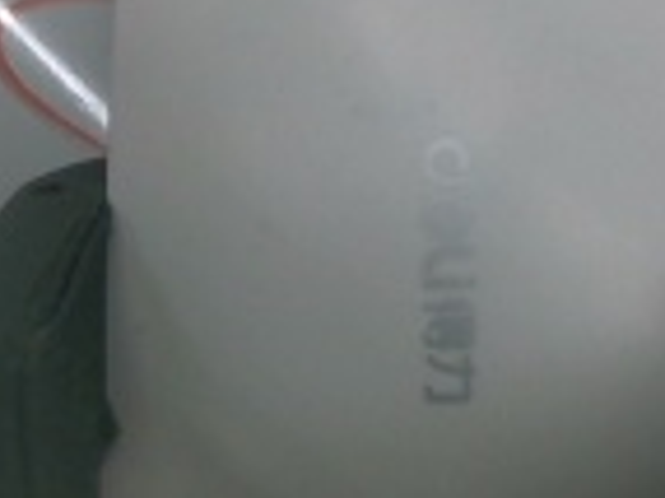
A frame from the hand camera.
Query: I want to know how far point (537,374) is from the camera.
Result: The camera sees point (537,374) at a depth of 3.3 inches.
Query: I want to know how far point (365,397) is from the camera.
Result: The camera sees point (365,397) at a depth of 3.3 inches.
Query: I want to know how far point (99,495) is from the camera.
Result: The camera sees point (99,495) at a depth of 3.4 inches.
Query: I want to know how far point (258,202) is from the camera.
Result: The camera sees point (258,202) at a depth of 3.3 inches.
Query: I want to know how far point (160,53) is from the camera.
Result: The camera sees point (160,53) at a depth of 3.4 inches.
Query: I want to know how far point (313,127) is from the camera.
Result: The camera sees point (313,127) at a depth of 3.3 inches.
